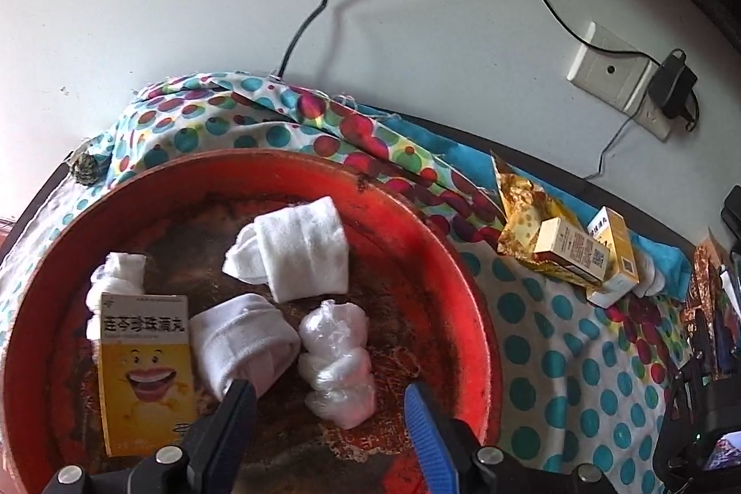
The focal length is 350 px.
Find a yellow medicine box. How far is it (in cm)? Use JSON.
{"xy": [145, 378], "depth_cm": 15.8}
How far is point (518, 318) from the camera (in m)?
0.243
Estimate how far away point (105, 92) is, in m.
0.405
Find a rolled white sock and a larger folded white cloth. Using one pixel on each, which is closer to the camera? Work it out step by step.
Rolled white sock: at (243, 340), depth: about 17.4 cm
Larger folded white cloth: at (297, 249), depth: about 20.3 cm
Comparison: 17.4 < 20.3
Closer to the camera: rolled white sock
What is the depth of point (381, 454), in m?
0.192
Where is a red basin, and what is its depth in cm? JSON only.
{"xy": [469, 289], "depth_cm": 21.0}
